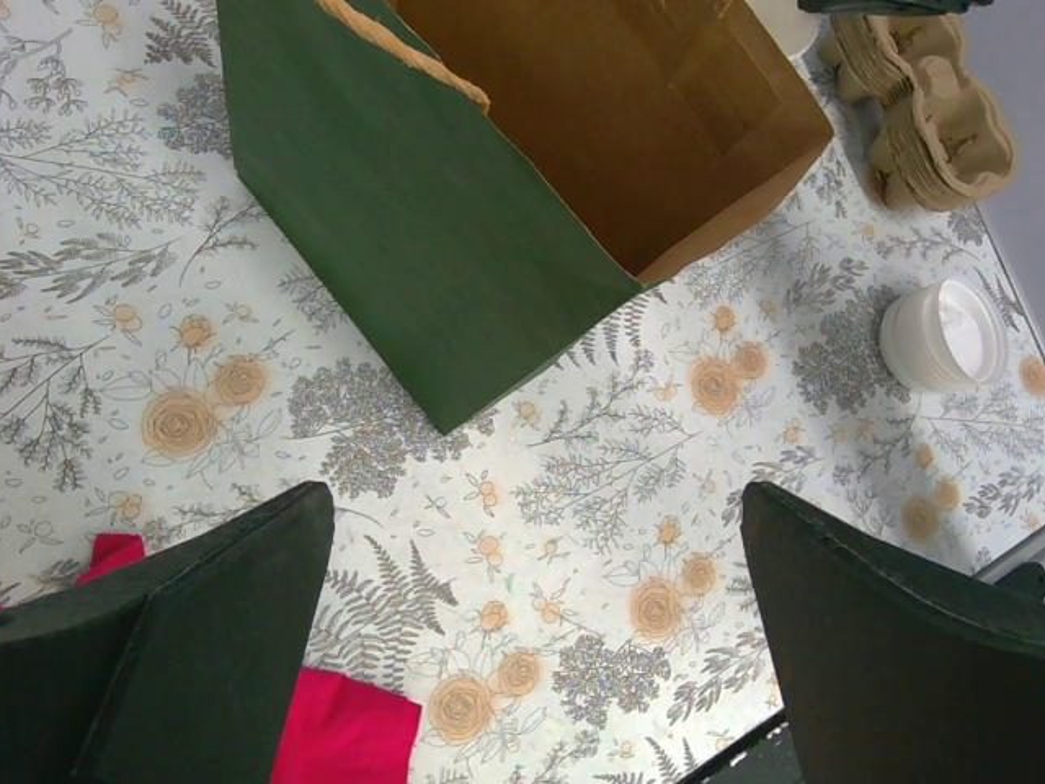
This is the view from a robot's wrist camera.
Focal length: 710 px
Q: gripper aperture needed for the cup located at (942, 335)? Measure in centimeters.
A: 10.6 cm.
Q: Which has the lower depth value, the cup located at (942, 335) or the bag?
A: The bag.
